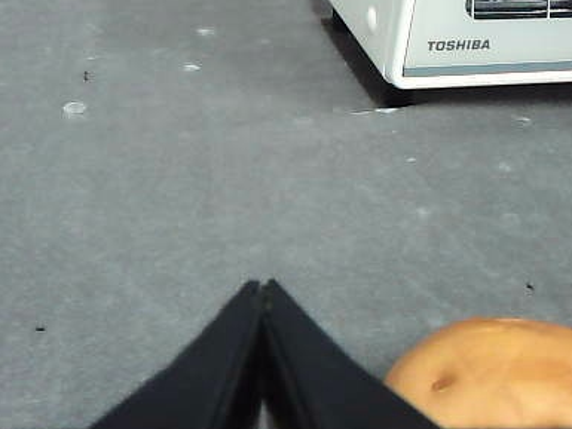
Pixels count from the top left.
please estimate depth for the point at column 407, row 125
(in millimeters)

431

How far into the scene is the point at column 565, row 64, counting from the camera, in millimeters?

437

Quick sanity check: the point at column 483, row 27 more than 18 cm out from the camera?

Yes.

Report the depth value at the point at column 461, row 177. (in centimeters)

39

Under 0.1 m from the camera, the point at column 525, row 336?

No.

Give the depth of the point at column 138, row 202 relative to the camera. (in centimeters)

35

